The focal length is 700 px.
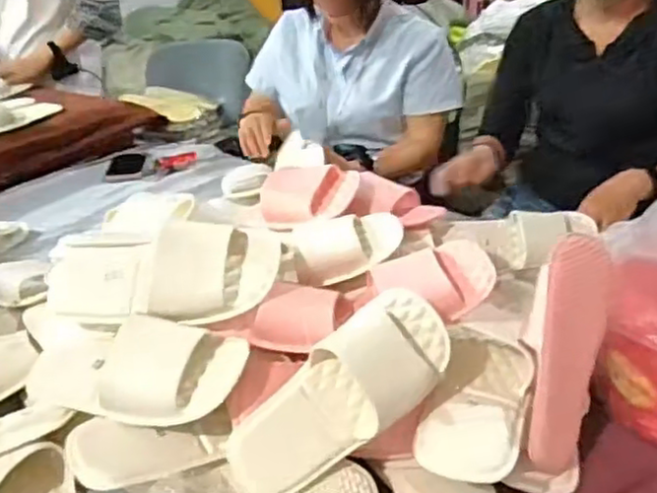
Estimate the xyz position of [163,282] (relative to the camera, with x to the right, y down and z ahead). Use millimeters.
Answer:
(-166, 36, 700)

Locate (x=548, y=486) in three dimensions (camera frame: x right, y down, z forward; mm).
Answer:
(219, 239, 704)

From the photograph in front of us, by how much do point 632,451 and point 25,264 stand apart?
80.9 cm

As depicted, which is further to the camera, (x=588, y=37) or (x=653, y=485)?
(x=588, y=37)

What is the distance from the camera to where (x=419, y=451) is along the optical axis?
650mm

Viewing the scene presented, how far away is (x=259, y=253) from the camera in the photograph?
73.7cm

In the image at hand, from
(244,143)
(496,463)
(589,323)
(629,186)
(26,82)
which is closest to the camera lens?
(496,463)

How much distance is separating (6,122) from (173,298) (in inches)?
40.89

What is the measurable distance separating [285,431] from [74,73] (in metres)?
1.67

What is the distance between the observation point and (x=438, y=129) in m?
1.55

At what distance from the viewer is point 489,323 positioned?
78.7 centimetres

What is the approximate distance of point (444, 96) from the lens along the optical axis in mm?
1551

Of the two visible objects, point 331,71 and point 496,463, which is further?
point 331,71

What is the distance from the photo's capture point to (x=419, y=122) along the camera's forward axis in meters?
1.53

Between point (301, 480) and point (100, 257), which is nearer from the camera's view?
point (301, 480)

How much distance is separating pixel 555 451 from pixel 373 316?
0.23 meters

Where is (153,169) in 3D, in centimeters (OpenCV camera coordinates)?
(-38.8, -17.3, 154.1)

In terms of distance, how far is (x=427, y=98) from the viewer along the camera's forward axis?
1529mm

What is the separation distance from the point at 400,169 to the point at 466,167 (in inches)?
12.74

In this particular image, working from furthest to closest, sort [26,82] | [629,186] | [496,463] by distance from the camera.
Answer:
[26,82]
[629,186]
[496,463]

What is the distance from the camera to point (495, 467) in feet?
2.08

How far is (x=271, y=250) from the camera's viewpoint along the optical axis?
0.74 m

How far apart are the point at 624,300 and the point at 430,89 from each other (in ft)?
2.86
